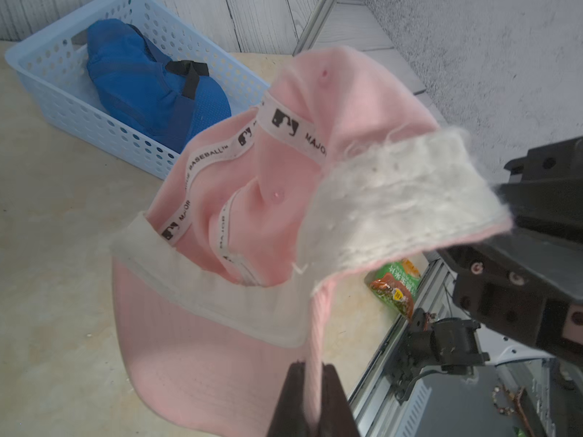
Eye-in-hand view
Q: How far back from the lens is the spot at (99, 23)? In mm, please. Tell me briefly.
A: About 370 mm.
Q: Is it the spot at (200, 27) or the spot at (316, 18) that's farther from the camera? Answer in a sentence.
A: My answer is the spot at (316, 18).
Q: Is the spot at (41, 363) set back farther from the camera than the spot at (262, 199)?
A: Yes.
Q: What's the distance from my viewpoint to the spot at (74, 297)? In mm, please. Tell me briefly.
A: About 286 mm.
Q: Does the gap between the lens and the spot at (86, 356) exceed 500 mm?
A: No.
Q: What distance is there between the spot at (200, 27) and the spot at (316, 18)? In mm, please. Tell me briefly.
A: Around 312 mm, point to point.
